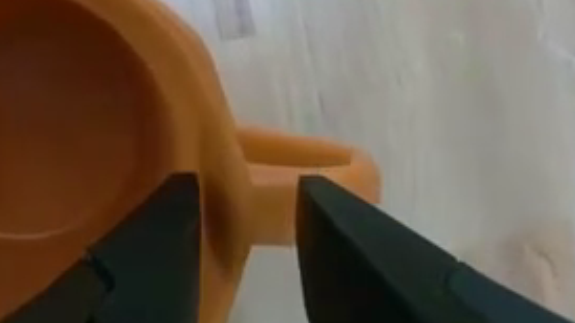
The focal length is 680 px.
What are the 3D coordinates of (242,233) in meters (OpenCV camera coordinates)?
(-0.008, 0.011, 0.111)

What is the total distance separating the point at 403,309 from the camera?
0.070 m

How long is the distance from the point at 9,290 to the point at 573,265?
17.6 cm

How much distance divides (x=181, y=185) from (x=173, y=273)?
28mm

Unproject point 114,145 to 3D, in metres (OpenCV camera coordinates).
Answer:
(-0.044, -0.004, 0.169)

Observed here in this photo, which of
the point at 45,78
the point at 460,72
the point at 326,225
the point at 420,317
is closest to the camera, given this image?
the point at 420,317

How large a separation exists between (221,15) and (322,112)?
0.042 m

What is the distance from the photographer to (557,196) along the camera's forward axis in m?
0.231

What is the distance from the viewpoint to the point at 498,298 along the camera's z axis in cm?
7.1

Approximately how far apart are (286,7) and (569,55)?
0.302 feet

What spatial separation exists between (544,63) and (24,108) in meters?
0.157

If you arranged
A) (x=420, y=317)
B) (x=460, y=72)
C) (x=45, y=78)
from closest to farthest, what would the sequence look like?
(x=420, y=317) → (x=45, y=78) → (x=460, y=72)

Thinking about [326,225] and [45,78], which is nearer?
[326,225]

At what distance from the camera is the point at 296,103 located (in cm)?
20.4

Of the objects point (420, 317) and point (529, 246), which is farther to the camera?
point (529, 246)

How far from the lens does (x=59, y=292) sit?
0.217 ft

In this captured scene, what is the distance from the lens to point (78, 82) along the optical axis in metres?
0.164

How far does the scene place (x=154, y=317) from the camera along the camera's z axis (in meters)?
0.064

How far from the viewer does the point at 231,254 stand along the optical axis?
0.114m

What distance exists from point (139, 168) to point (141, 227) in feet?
0.285

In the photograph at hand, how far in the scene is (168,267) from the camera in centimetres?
7.4

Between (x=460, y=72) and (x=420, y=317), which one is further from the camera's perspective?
(x=460, y=72)

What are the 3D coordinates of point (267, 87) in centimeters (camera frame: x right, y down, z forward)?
(-0.6, -2.2, 20.0)
